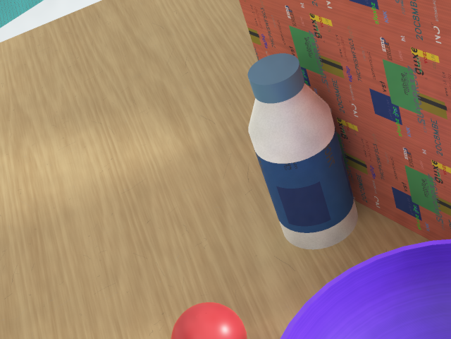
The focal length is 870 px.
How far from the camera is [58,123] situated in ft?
2.46

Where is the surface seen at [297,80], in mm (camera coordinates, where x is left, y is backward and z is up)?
(-40, -485, 50)

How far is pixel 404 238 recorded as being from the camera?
532 mm

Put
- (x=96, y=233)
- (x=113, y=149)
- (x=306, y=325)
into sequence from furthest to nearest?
(x=113, y=149), (x=96, y=233), (x=306, y=325)

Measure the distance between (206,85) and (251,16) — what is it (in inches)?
7.87

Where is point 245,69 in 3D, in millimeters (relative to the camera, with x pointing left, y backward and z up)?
(-17, -728, 84)

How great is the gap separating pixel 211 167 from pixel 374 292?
21.1 cm

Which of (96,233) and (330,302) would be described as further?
(96,233)

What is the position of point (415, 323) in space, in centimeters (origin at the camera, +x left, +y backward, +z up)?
(-10.1, -46.1, -8.2)

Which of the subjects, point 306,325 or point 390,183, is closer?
point 306,325

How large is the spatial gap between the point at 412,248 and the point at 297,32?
0.462 ft

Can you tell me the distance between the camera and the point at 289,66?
19.19 inches

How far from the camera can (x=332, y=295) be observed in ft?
1.49

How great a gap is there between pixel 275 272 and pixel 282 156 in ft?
0.27

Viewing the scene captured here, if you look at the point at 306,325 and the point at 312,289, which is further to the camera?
the point at 312,289

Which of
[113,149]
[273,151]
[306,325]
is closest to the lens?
[306,325]

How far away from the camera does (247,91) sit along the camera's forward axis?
703 mm

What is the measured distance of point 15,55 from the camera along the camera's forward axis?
2.856 feet

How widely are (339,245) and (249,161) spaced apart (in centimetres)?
11.7

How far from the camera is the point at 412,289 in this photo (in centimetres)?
46.3

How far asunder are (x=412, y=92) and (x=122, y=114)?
337 millimetres

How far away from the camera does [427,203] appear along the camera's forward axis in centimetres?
50.1

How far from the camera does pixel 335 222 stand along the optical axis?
53.6cm
